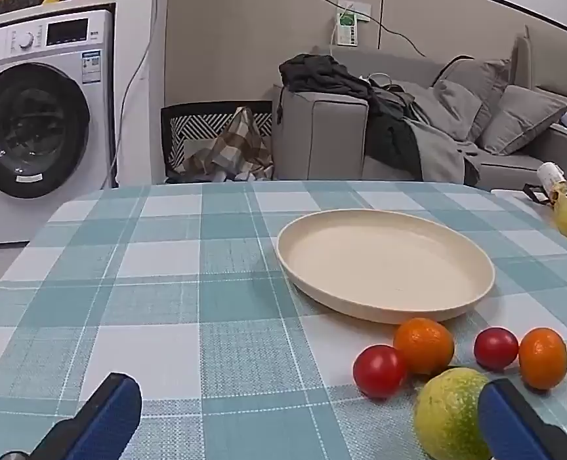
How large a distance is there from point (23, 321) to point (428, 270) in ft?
1.24

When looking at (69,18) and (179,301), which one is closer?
(179,301)

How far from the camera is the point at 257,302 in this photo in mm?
329

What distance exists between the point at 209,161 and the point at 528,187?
146.3cm

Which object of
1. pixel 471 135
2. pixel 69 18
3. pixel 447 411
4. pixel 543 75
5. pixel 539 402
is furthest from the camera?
pixel 543 75

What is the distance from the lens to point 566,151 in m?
1.52

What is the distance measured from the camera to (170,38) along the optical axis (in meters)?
1.92

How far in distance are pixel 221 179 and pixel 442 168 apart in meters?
1.05

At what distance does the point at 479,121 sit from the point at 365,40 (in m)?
0.82

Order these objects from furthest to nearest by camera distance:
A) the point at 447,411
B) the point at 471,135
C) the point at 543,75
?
the point at 543,75 > the point at 471,135 > the point at 447,411

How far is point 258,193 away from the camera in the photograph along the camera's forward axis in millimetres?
591

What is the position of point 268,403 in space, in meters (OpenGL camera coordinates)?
(-0.010, -0.104, -0.227)

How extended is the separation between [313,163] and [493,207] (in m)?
0.82

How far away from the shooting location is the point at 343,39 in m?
2.04

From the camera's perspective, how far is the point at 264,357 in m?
0.27

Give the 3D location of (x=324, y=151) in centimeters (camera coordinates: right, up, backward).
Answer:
(13.6, 26.5, -134.0)

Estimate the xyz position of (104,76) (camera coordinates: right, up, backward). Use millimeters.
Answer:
(-665, 574, -1316)

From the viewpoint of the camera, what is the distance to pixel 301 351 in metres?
0.27

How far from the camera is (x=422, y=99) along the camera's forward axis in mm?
1705

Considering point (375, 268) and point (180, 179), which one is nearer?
point (375, 268)

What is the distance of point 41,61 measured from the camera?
119.5 cm

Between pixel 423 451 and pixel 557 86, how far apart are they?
2.76m
